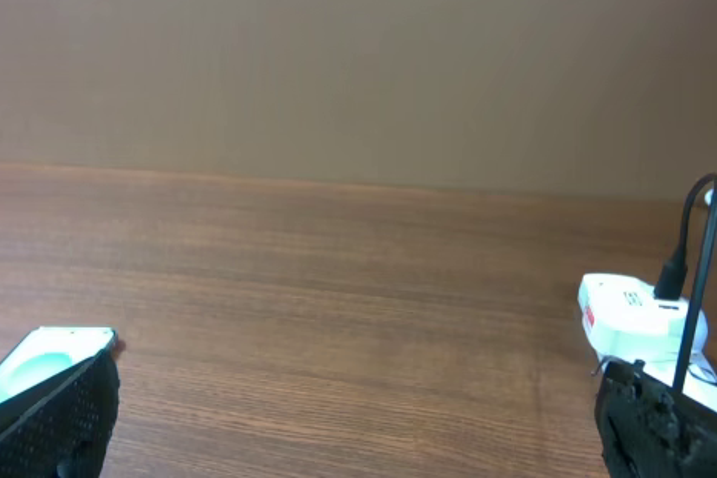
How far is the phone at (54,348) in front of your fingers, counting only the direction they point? 8.2 in
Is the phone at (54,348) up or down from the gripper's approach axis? down
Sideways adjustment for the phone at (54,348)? left 8.7 in
